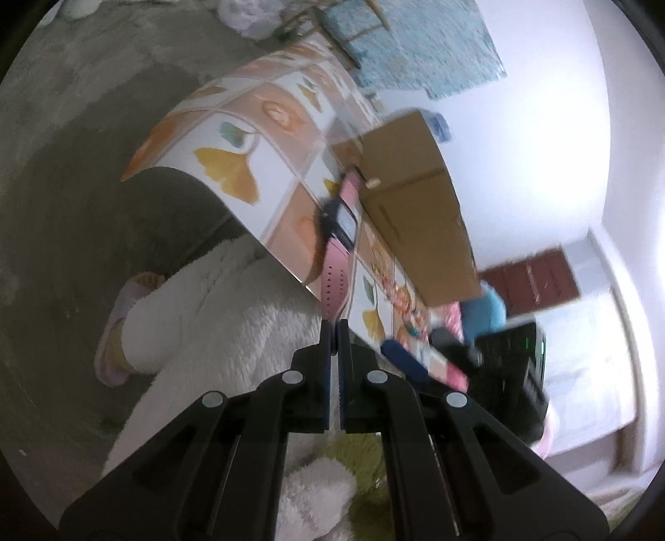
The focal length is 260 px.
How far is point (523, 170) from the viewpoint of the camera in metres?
1.902

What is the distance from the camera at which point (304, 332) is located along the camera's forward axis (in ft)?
0.640

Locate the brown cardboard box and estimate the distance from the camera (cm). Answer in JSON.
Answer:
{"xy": [420, 196], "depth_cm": 28.9}

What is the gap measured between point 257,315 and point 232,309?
0.024 m

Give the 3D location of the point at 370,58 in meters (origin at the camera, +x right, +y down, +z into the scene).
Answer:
(0.271, -1.539, 1.443)

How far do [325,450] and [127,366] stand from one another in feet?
1.160

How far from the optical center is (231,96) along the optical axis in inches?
6.85

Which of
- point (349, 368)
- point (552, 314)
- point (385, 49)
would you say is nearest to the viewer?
point (349, 368)

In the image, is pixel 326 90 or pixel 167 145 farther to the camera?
pixel 326 90

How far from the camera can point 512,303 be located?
2.560 metres

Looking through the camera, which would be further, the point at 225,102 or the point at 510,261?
the point at 510,261

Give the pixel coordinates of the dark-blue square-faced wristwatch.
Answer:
[339,223]

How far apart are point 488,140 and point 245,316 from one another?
2.450 meters

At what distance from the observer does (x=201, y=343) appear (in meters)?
0.173

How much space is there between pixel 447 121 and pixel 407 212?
6.664ft

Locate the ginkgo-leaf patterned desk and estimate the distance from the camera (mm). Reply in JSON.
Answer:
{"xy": [233, 137], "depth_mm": 151}

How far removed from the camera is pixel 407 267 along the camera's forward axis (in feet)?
1.315

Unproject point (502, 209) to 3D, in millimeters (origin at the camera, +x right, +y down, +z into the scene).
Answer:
(1816, -603, 2303)

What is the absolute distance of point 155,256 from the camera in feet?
1.579

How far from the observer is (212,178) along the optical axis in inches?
5.14
